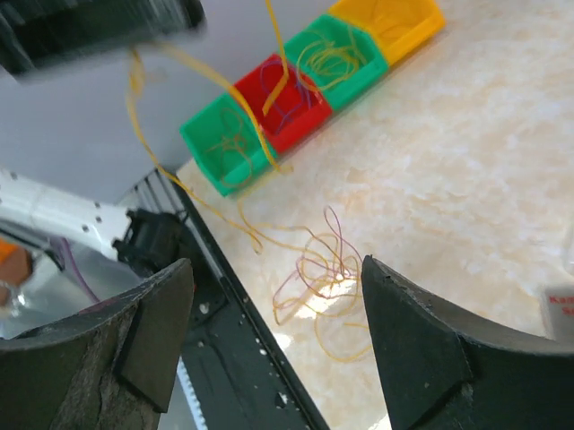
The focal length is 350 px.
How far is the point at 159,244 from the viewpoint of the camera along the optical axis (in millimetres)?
477

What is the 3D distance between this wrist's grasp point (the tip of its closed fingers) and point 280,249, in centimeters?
39.2

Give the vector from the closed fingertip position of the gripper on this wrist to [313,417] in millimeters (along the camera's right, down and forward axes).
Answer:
(35, 212, 256)

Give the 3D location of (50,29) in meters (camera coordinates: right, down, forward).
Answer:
(-0.099, -0.079, 0.146)

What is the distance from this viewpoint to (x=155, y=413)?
0.103 m

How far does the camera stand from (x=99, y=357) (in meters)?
0.071

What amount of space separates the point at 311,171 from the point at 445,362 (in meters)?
0.527

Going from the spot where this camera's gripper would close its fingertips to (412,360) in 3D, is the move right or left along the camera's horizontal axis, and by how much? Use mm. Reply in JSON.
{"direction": "right", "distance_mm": 37}

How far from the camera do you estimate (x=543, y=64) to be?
1.649ft

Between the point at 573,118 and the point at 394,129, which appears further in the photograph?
the point at 394,129

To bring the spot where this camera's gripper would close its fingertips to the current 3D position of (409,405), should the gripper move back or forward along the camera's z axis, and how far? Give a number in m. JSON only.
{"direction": "back", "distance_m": 0.055}

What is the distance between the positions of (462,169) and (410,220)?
10.1 cm

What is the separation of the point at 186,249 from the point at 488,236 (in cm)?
43.0

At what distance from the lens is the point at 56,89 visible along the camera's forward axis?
60.3 cm

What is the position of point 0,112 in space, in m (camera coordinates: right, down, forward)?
(-0.480, -0.177, 0.582)

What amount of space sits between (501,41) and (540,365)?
666mm

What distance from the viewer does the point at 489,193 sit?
1.459ft

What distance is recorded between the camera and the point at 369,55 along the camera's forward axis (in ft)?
1.970

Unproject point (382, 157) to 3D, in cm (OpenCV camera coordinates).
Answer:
(14.8, -9.4, 54.2)

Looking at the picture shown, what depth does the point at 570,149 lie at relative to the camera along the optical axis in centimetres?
42.8

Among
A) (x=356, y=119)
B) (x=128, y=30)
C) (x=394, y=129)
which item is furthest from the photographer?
(x=356, y=119)

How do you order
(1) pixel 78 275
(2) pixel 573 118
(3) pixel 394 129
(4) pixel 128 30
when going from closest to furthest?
(4) pixel 128 30, (2) pixel 573 118, (3) pixel 394 129, (1) pixel 78 275

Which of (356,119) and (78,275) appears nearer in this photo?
(356,119)

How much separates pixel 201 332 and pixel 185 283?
0.420m

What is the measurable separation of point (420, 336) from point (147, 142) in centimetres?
76.0

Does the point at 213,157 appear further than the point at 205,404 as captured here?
Yes

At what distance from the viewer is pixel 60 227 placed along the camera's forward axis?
0.440 m
